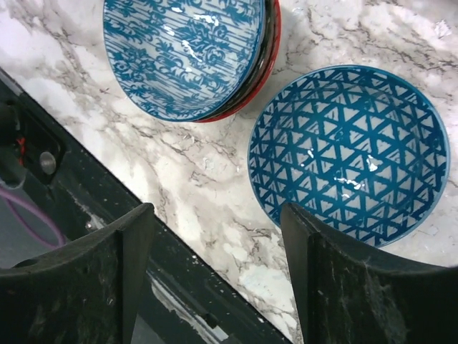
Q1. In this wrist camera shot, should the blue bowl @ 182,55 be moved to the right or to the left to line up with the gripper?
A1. right

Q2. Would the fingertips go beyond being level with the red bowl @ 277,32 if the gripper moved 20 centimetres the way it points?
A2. yep

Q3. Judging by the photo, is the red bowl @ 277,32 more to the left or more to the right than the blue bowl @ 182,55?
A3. right

